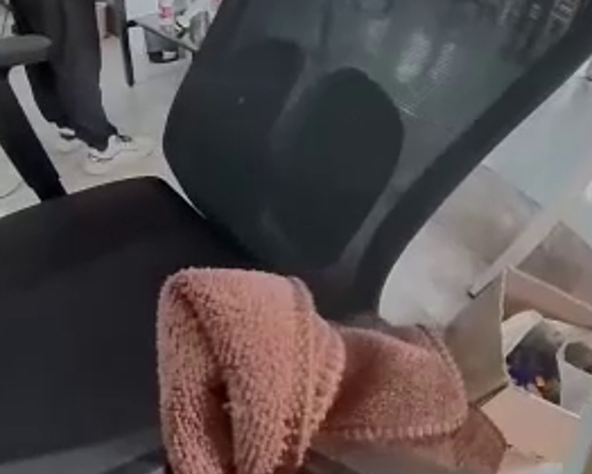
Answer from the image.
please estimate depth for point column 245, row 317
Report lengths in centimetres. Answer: 9.1 centimetres
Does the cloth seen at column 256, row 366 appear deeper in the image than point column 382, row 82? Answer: No
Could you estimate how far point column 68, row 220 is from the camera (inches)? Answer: 18.9 inches
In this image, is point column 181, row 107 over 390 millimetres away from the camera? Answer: Yes
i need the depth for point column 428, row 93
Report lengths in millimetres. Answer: 374 millimetres
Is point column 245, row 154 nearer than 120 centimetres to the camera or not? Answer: Yes
